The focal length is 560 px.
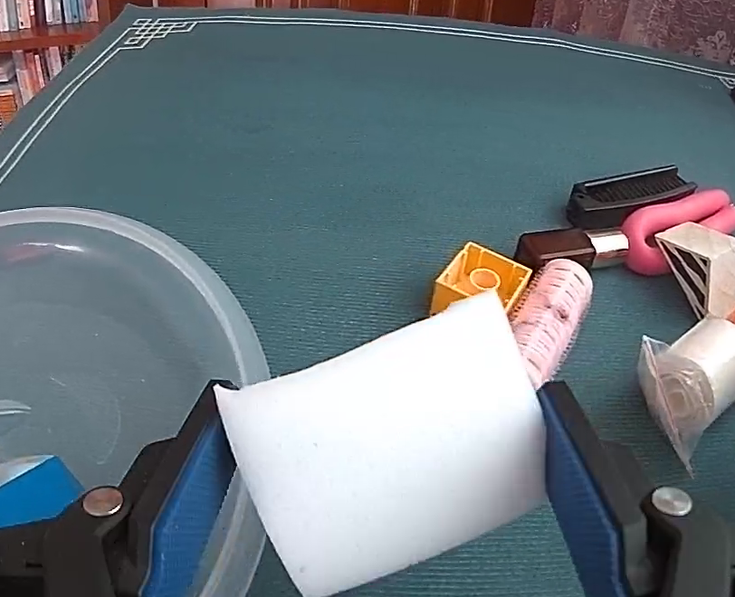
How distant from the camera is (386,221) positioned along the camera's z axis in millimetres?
287

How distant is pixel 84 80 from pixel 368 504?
0.439 metres

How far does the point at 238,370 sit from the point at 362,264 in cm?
10.5

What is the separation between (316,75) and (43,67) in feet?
3.280

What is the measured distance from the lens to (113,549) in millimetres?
71

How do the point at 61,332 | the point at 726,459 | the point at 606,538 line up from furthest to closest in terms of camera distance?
1. the point at 61,332
2. the point at 726,459
3. the point at 606,538

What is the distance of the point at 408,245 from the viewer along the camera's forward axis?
275 millimetres

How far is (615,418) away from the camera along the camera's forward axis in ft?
0.680

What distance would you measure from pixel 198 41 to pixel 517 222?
1.151ft

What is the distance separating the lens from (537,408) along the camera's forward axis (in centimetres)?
10.8

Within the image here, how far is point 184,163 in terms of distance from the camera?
1.038 feet

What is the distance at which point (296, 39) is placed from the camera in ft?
1.511

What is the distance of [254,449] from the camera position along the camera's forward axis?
0.096 meters

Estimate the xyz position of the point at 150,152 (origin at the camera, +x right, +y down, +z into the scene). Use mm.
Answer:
(-137, -89, 322)

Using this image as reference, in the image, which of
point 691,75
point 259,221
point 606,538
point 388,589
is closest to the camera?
point 606,538

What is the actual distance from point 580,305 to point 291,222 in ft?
0.484

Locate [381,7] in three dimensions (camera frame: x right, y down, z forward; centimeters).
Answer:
(2.7, -63.4, 109.8)

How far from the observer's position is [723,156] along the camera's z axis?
371 mm

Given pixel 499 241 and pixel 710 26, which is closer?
pixel 499 241

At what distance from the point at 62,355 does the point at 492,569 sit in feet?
0.606

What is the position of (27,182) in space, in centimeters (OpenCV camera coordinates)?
(-21.5, -6.8, 29.8)

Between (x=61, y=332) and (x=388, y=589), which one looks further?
(x=61, y=332)

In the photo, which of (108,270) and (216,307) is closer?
(216,307)
